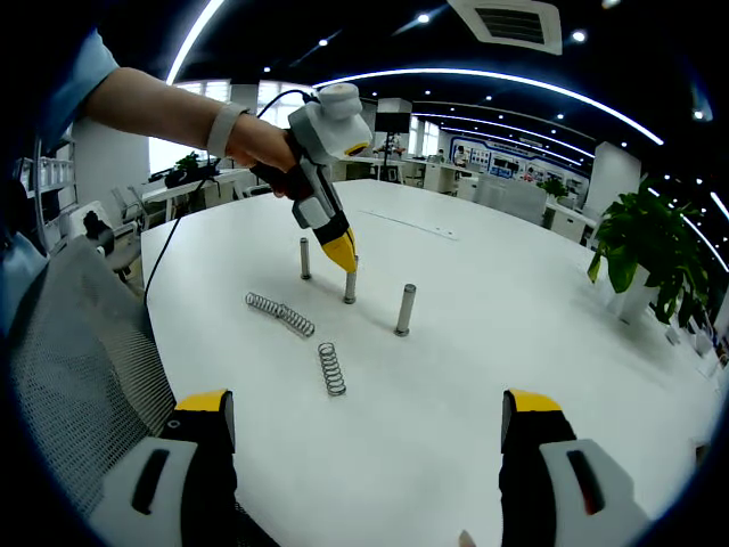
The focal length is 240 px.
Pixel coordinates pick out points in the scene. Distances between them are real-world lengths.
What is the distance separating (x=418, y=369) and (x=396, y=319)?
0.076 metres

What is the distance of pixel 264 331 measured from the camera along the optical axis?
0.794 feet

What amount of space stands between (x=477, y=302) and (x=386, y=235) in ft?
0.864

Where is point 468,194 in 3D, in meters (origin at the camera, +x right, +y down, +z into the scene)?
(1.123, -0.996, 2.431)

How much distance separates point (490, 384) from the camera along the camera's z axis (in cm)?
19.9

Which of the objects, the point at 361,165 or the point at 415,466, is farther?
the point at 361,165

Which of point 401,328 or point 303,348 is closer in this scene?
point 303,348

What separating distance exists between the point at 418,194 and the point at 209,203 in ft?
7.669

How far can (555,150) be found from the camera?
4.449 m

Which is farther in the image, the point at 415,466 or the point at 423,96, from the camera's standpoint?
the point at 423,96

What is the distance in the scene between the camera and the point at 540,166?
190.78 inches

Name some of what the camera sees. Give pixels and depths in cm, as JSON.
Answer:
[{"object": "short spring", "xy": [332, 367], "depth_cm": 20.3}]

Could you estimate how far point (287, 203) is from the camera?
0.721 metres

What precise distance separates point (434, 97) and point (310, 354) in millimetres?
6071

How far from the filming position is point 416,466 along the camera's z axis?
0.134 m

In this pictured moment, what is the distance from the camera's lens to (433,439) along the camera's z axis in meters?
0.154

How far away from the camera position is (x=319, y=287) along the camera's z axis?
32.3 centimetres

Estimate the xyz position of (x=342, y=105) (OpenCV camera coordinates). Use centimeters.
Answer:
(-2.4, -15.8, 17.1)
